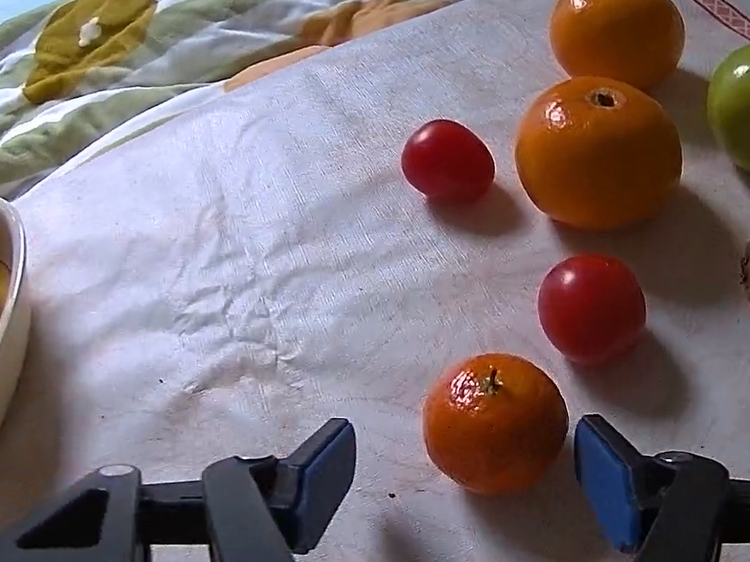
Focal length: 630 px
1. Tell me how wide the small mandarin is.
Approx. 3 centimeters
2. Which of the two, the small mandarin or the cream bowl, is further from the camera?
The cream bowl
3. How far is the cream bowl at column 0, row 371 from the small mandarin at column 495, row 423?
Approx. 18 centimeters
